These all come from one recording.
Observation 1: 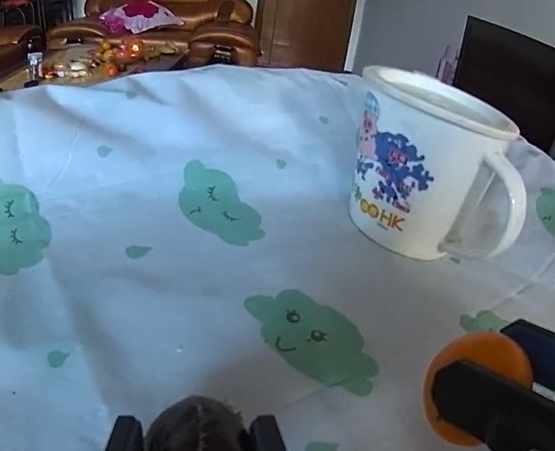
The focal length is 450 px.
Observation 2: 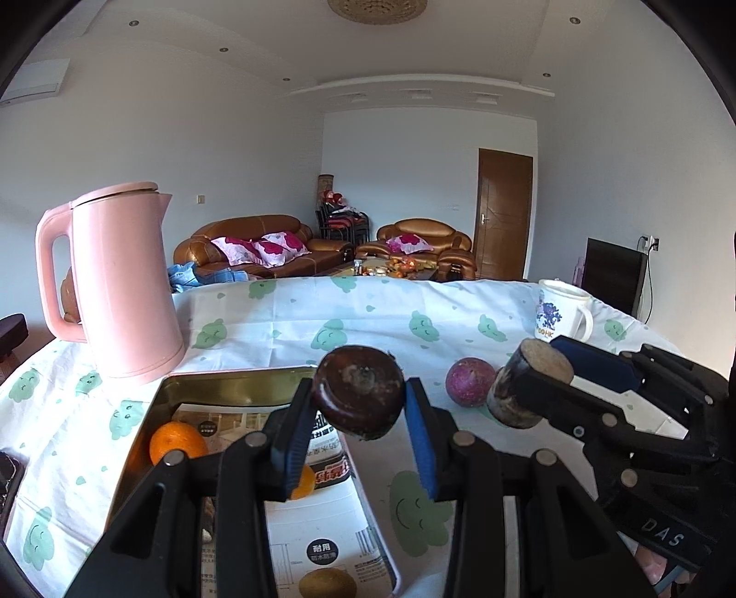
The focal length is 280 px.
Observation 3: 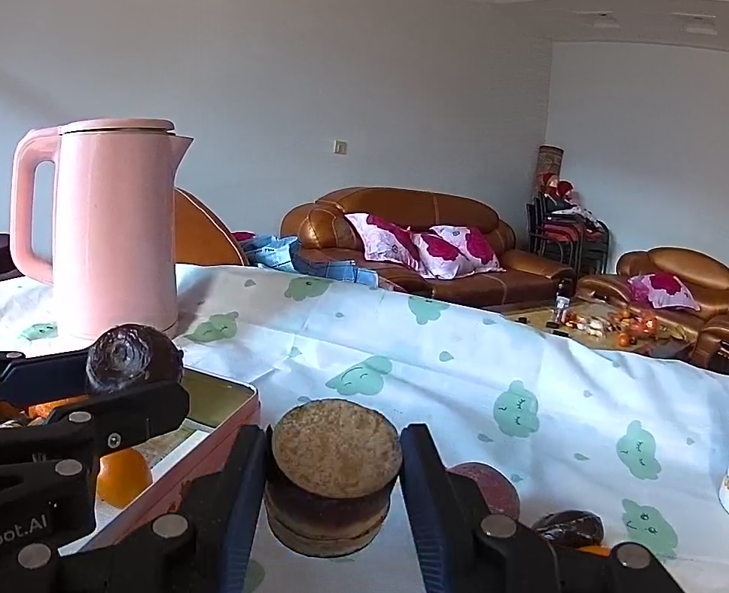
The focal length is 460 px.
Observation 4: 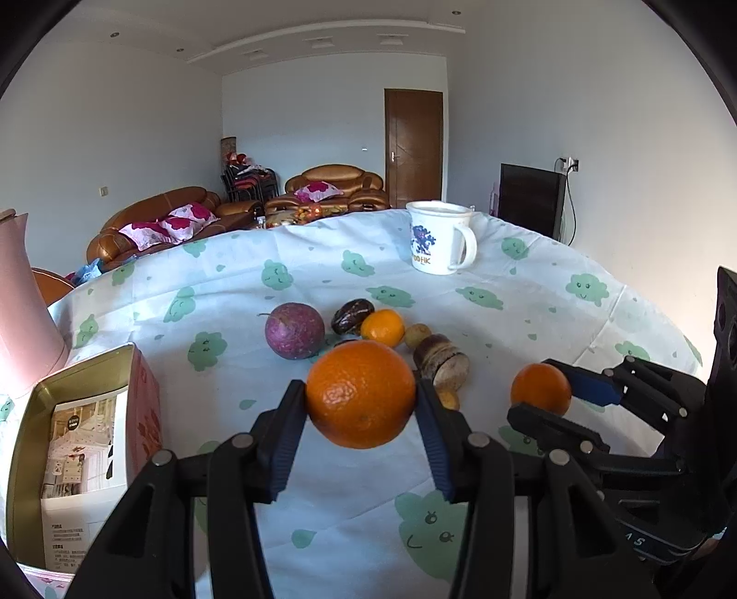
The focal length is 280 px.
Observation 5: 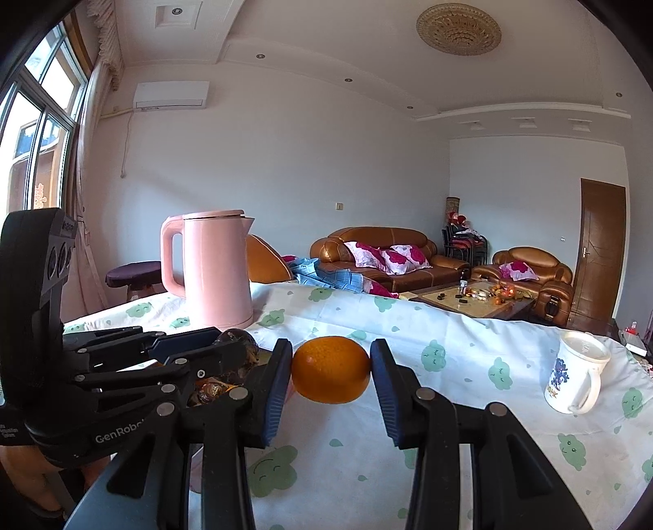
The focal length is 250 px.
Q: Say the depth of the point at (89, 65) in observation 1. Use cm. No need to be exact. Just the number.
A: 168
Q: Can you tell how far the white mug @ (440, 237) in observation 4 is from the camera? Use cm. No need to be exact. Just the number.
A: 37
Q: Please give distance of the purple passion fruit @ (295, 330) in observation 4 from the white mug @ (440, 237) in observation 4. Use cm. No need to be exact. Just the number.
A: 25
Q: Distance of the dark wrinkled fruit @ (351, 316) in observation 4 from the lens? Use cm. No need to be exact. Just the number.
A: 26
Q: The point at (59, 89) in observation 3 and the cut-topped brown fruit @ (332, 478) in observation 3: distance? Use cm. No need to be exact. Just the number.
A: 261
